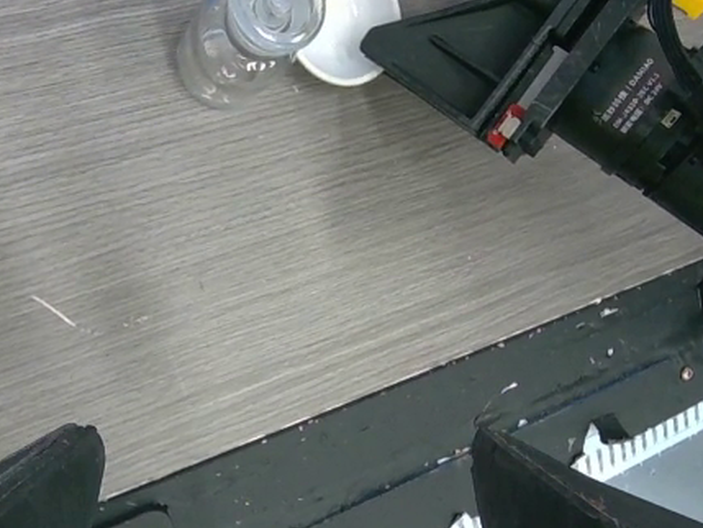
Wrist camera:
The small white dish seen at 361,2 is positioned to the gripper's right.
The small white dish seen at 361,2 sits 33 centimetres from the camera.
